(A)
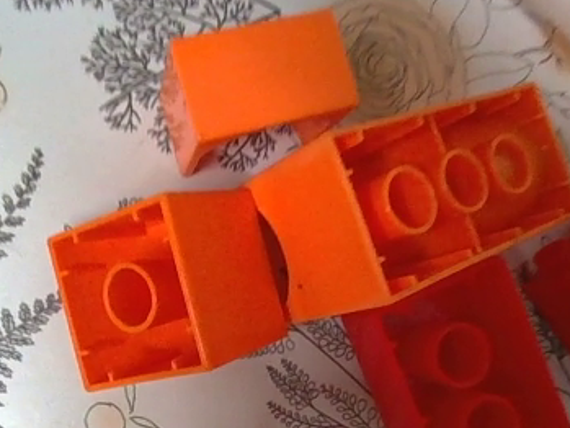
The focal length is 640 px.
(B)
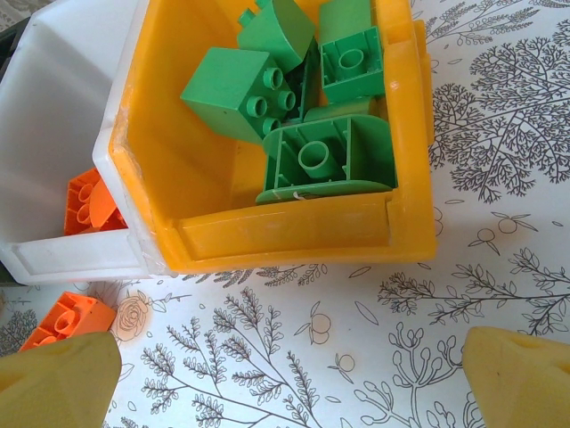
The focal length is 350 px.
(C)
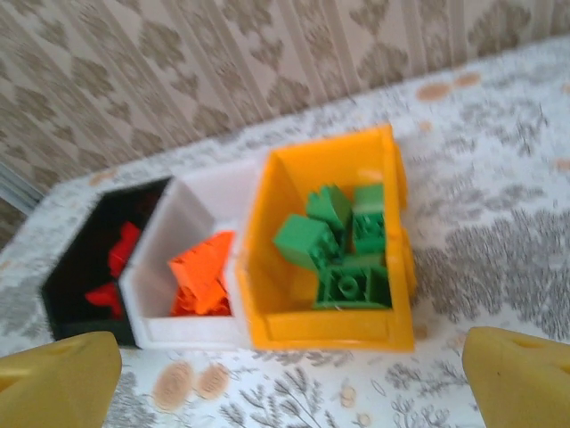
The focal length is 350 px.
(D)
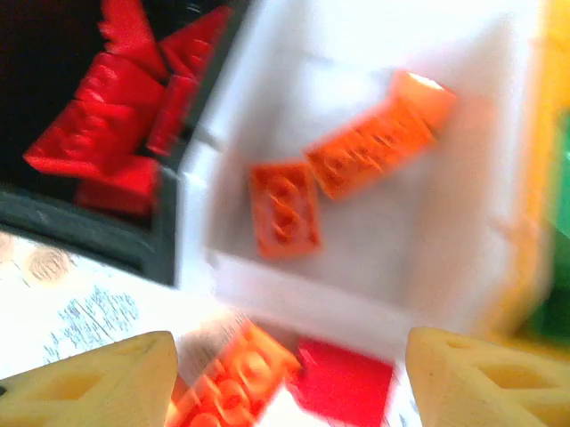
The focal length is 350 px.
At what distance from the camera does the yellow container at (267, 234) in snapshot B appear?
Roughly 14.2 cm.
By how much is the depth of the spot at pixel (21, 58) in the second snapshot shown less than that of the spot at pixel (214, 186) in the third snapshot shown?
15.9 cm.
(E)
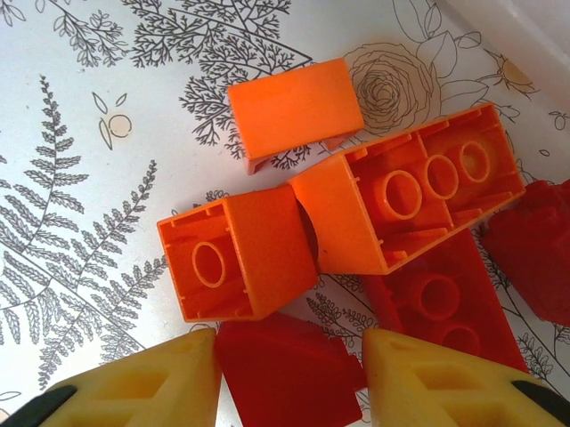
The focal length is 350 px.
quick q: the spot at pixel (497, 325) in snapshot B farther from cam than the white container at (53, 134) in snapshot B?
No.
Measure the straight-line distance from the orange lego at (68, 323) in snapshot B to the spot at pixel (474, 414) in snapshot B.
Roughly 20.6 cm.
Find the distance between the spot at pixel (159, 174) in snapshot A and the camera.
Roughly 14.1 cm.
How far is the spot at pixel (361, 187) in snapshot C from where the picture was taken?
Roughly 34.3 cm.
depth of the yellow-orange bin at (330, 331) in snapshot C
Roughly 24.3 cm.
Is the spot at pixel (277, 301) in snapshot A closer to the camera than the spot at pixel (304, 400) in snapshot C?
Yes.
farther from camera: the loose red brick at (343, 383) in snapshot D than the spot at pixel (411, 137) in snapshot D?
No.
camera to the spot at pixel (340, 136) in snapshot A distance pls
Roughly 11.3 cm.
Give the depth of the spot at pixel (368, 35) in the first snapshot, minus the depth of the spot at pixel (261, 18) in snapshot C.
-29.0 cm.
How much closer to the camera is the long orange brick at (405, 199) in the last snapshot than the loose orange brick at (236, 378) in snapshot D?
6.4 cm.
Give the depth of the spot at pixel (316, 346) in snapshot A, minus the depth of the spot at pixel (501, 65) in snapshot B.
-2.8 cm.
